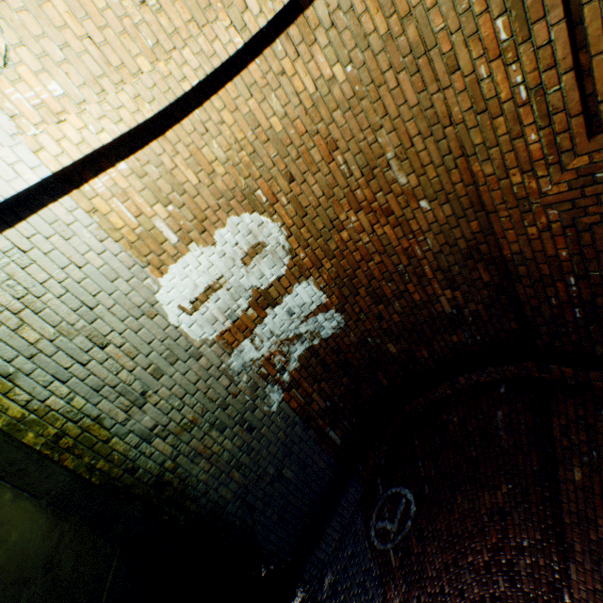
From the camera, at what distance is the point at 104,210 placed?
8.75 ft

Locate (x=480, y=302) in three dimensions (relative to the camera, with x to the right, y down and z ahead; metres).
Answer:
(2.34, 0.02, 3.93)

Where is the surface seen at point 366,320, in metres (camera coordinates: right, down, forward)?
(0.89, 0.27, 4.17)

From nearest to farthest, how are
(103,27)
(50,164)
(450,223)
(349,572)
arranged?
(50,164)
(103,27)
(450,223)
(349,572)

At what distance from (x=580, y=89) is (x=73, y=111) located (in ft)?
12.8

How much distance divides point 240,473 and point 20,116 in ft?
12.7

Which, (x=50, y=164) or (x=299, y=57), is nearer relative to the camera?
(x=50, y=164)

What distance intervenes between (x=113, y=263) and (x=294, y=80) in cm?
242

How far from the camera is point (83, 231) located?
8.48ft

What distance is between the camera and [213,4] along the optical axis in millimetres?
2633

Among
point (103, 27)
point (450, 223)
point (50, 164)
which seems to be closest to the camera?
point (50, 164)

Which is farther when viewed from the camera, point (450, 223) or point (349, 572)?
point (349, 572)

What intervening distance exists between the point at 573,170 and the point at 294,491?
14.5 feet

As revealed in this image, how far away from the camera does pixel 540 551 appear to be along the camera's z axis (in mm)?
4934

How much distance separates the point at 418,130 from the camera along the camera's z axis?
2939 mm

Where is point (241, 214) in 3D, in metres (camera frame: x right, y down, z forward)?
(-0.65, -0.95, 3.30)

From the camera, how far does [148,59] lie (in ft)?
8.82

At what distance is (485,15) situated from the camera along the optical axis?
83.7 inches

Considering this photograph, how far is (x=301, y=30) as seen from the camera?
8.87ft

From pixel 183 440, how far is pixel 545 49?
438 cm

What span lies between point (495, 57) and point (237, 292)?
2982 mm

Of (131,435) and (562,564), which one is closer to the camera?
(131,435)

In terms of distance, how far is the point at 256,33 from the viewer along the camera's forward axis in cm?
258
